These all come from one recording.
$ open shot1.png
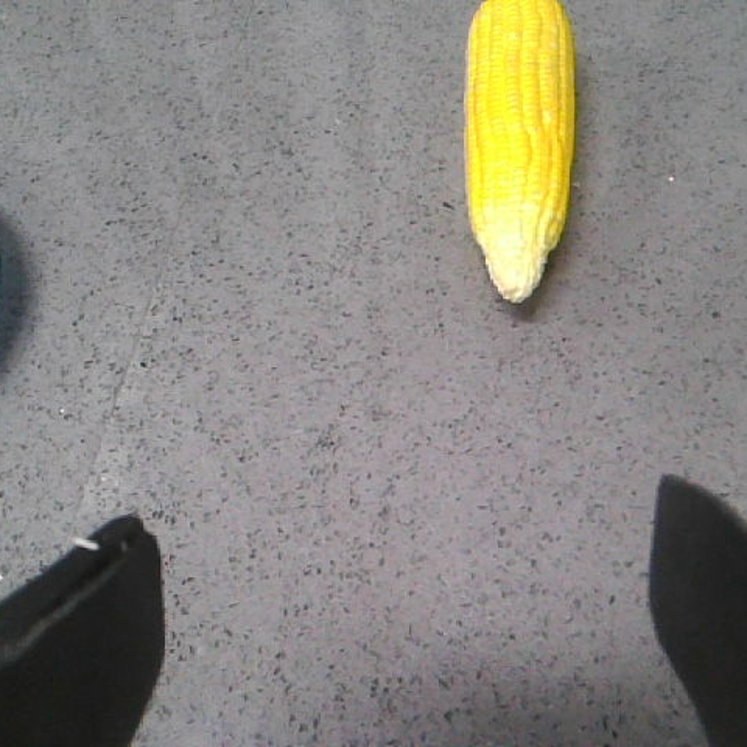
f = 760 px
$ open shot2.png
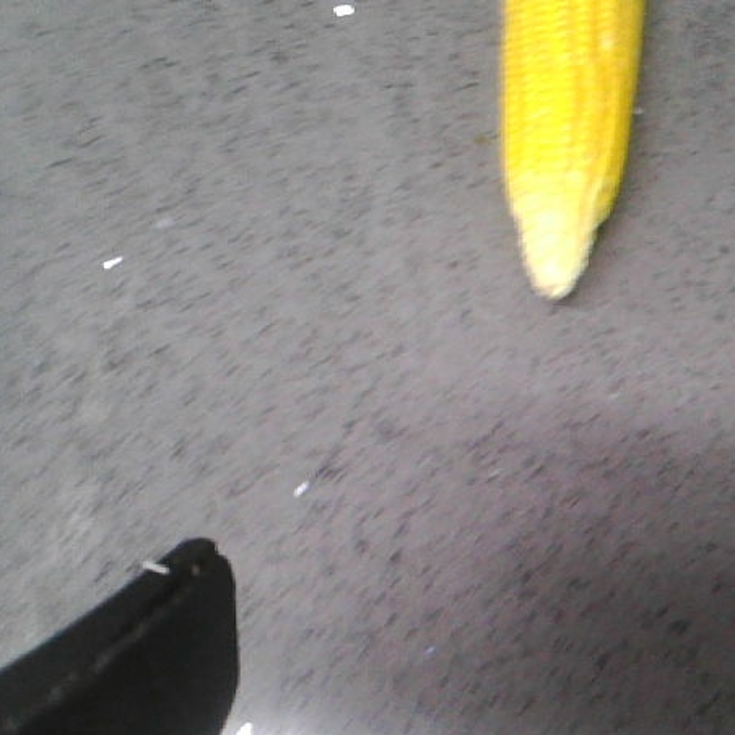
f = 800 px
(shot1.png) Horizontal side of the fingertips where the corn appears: right
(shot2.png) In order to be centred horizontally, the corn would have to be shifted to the left.
